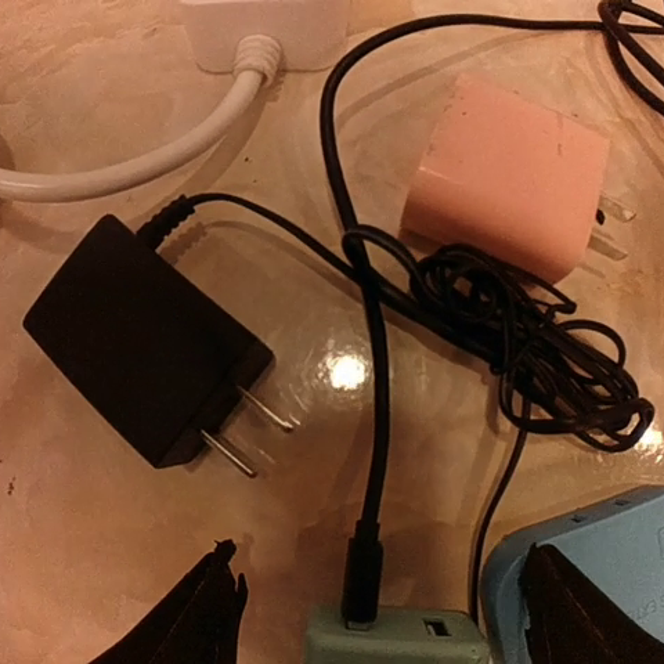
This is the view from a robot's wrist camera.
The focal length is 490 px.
Query: Suppose each object is pasted where the other one was. Is the pale green plug at pixel (400, 641) now to the left or right of the blue adapter at pixel (650, 548)?
Result: right
Query: Is it untrue that the blue adapter at pixel (650, 548) is not left of the pale green plug at pixel (400, 641)?
Result: no
